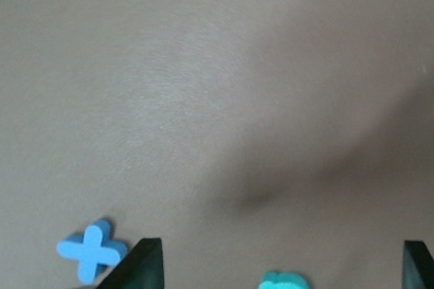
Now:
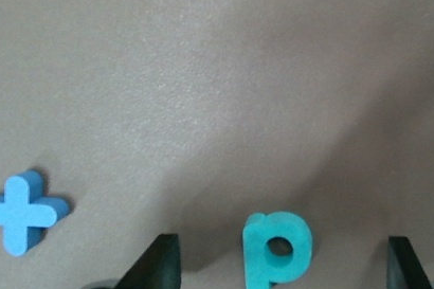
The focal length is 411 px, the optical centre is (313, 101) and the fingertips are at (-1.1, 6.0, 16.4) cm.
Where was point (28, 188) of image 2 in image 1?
[101, 236]
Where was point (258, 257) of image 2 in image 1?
out of view
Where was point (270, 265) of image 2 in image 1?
out of view
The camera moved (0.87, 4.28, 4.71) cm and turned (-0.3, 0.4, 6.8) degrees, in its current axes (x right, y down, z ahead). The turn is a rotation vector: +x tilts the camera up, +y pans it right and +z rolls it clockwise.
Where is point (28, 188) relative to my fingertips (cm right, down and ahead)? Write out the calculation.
Match in image 1: (101, 236)
Lens distortion: small
With the camera's turn undone = (101, 236) rotated by (0.3, -0.4, -6.8) degrees = (115, 258)
Parallax in x = 115 - 28 = 87 px
Pixels from centre = 115 - 313 = -198 px
Depth = (focal length × move right - pixels from centre × move ahead) / parallax = (411 × 0.87 - (-198) × 4.71) / 87 = (357.57 - (-932.58)) / 87 = 1290.15 / 87 = 14.8 cm
Right of the camera ≈ -10.4 cm
Down from the camera ≈ 3.2 cm
From the fingertips = (right, down, depth) - fingertips = (-10.4, 3.2, 14.8) - (-1.1, 6.0, 16.4) = (-9.3, -2.8, -1.6) cm
Would the fingertips close on that exact spot? no
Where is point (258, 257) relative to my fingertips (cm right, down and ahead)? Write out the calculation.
Match in image 1: out of view, so can't triangulate
Estimated depth ≈ 14.4 cm
Right of the camera = (x - centre x) × depth / focal length = (258 - 313) × 14.4 / 411 = -1.9 cm
Down from the camera = (y - centre y) × depth / focal length = (257 - 101) × 14.4 / 411 = 5.5 cm
From the fingertips = (right, down, depth) - fingertips = (-1.9, 5.5, 14.4) - (-1.1, 6.0, 16.4) = (-0.8, -0.5, -2.0) cm
Would the fingertips close on that exact spot? yes
